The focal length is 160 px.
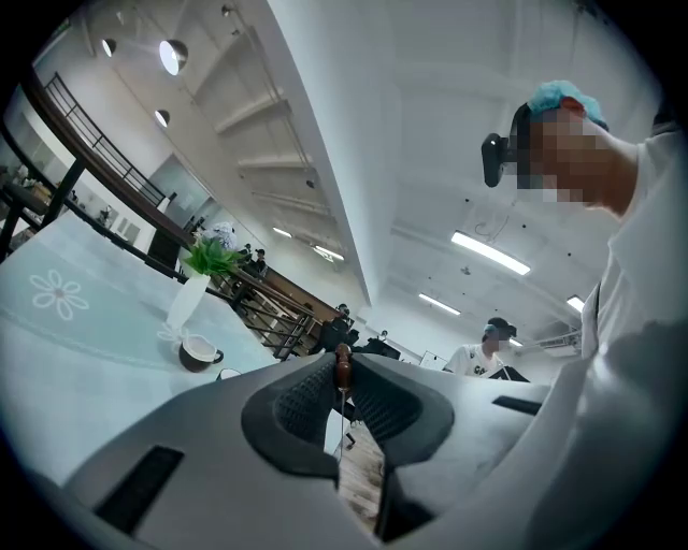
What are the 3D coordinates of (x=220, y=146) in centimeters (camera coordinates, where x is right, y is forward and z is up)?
(-370.1, 343.1, 387.2)

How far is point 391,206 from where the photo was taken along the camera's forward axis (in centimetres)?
298.0

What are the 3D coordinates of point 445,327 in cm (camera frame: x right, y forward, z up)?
(334.4, 471.1, -172.8)

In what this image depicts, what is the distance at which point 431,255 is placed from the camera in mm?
3542

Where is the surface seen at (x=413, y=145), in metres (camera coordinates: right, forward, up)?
(1.036, 1.941, 1.931)

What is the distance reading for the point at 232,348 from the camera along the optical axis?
22.01 inches

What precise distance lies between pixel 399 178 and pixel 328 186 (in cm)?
168.9

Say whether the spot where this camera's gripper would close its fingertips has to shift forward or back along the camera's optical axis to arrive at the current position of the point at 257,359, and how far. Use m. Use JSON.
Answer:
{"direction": "forward", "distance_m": 0.517}

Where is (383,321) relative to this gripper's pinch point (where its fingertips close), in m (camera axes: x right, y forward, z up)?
(1.292, 5.062, -1.503)

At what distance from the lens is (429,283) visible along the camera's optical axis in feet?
14.565

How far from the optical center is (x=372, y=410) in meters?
0.079

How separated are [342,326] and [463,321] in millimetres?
4705

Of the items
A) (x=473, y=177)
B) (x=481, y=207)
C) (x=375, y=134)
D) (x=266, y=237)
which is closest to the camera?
(x=375, y=134)

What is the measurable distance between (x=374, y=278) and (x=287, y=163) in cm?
359.5

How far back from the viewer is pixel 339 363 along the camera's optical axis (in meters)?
0.102

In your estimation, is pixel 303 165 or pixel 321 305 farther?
pixel 321 305

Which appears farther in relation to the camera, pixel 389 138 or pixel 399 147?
pixel 399 147

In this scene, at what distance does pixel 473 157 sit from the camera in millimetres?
1559

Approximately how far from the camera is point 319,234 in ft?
18.338

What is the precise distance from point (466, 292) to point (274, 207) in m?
6.846

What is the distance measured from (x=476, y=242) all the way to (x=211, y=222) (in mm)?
7154

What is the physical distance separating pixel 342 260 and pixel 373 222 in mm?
3172

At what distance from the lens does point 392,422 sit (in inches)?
2.51

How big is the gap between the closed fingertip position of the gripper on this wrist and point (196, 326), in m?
0.707

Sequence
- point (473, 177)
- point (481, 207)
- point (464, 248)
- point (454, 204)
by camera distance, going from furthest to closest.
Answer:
point (464, 248) > point (454, 204) > point (481, 207) > point (473, 177)

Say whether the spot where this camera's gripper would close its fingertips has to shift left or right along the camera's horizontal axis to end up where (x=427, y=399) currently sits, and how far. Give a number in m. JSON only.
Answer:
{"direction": "right", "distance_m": 0.027}

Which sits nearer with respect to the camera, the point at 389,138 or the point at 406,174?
the point at 389,138
